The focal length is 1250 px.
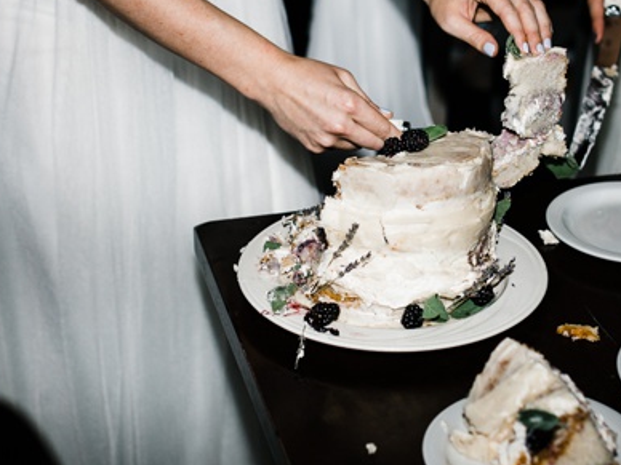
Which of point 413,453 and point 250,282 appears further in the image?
point 250,282

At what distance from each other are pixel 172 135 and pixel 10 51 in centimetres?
30

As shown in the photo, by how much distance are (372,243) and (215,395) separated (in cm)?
85

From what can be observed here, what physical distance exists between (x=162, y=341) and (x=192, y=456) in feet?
0.76

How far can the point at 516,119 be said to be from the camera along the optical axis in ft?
5.66

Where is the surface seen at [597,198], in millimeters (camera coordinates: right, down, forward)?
(432, -50, 1857)

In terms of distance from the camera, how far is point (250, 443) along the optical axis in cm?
234

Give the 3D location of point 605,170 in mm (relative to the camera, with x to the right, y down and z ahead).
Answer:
(648, -137, 2707)

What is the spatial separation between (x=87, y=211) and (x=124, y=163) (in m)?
0.10

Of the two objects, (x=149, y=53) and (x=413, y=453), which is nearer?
(x=413, y=453)

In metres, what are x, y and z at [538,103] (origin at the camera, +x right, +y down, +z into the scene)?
(0.32, -0.18, 1.74)

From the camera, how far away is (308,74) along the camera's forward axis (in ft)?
5.63

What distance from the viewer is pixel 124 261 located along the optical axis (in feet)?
7.12

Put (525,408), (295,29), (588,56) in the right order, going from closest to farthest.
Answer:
(525,408), (588,56), (295,29)

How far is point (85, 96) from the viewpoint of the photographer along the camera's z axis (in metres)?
2.09

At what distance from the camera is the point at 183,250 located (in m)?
2.20

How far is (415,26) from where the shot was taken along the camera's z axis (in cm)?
275

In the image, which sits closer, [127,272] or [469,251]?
[469,251]

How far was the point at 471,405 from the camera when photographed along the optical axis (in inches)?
53.2

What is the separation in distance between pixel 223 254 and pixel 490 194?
15.9 inches

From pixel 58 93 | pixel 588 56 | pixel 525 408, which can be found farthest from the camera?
pixel 588 56

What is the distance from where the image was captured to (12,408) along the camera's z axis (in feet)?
3.69

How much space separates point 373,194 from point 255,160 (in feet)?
2.37
